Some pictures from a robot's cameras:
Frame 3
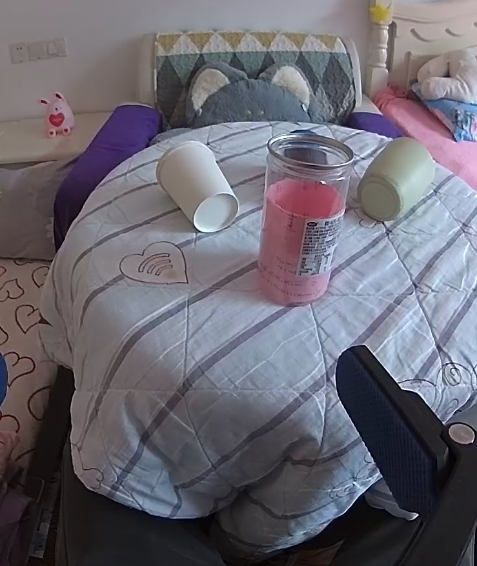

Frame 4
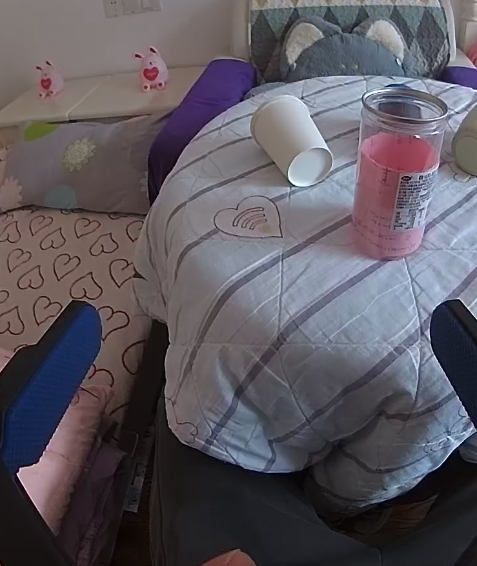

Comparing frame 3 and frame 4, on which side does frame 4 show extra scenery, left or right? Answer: Left.
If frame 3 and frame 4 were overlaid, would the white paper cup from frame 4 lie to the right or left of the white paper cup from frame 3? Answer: Right.
